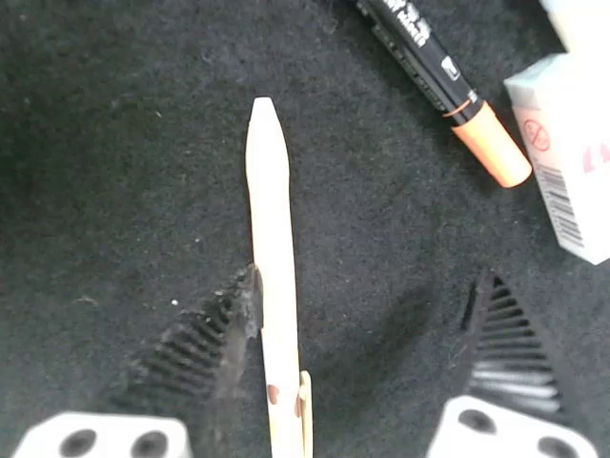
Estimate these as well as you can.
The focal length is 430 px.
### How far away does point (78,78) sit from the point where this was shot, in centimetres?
Approx. 10.9 cm

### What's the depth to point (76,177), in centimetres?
Approx. 11.6 cm

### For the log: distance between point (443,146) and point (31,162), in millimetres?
Approx. 114 mm

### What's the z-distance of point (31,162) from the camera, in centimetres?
Approx. 11.3 cm

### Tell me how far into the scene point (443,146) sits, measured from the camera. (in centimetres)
Approx. 12.9 cm

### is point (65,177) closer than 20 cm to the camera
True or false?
True

